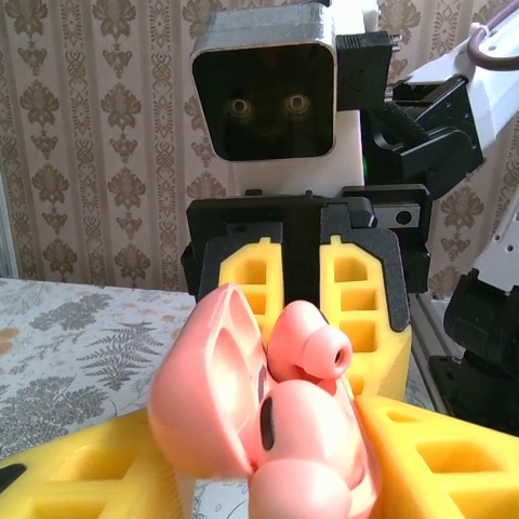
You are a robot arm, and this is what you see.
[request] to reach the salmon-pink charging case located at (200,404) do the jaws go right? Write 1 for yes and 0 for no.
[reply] 0
